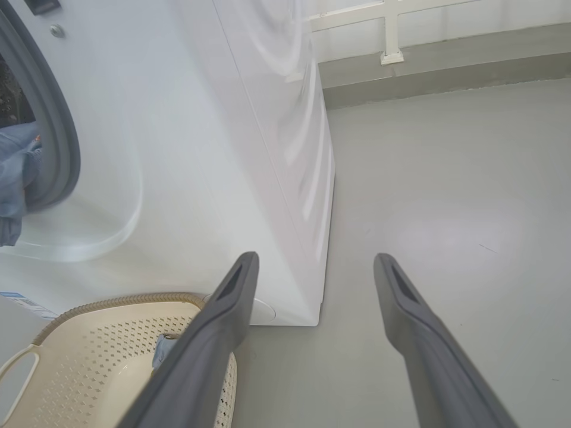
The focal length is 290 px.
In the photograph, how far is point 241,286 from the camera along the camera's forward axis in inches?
3.45

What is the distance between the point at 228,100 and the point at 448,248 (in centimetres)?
46.7

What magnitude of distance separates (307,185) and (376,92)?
0.677 meters

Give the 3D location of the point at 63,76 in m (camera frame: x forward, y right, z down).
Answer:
(0.239, -0.171, -0.105)

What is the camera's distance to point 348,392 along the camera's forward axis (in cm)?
38.7

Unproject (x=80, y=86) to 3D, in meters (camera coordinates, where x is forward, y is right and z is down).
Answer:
(0.242, -0.160, -0.099)

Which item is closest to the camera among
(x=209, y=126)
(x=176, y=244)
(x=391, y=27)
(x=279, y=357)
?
(x=209, y=126)

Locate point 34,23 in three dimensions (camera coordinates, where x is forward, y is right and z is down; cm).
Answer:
(21.2, -17.2, -13.1)

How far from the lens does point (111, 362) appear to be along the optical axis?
501 millimetres

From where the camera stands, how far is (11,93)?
57.9 centimetres

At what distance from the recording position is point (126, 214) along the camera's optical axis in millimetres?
335

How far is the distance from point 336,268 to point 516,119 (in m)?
0.630

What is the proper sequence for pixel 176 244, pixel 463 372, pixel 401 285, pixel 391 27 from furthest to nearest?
pixel 391 27 > pixel 176 244 > pixel 401 285 > pixel 463 372

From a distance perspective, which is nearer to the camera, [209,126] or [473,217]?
[209,126]

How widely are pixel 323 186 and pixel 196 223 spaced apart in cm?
32.4

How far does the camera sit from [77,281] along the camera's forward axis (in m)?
0.450

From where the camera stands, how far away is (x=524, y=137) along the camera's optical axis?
66.1 cm

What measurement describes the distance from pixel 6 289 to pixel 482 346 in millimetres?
791

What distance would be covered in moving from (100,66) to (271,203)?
168 millimetres

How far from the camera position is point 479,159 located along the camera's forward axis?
0.652 meters

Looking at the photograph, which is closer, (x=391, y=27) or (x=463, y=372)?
(x=463, y=372)

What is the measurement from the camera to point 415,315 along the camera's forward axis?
0.241 ft

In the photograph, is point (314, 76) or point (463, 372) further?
point (314, 76)
